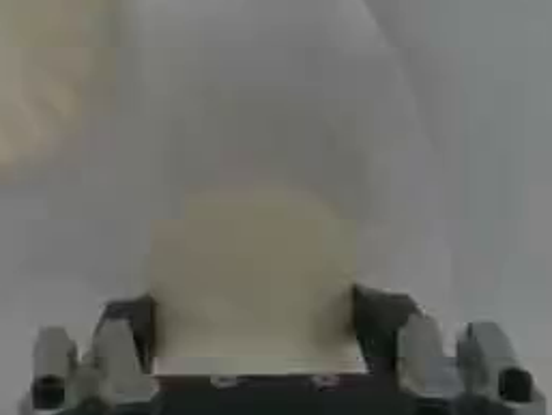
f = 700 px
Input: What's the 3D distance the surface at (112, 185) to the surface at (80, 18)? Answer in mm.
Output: 57mm
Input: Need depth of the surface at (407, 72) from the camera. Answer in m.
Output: 0.270m or so.
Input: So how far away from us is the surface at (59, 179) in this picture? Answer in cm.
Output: Around 22.9cm.
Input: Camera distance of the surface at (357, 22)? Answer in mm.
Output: Roughly 237mm.
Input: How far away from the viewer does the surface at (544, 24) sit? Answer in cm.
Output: About 28.9cm from the camera.
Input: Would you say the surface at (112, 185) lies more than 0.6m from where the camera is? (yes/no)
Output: no
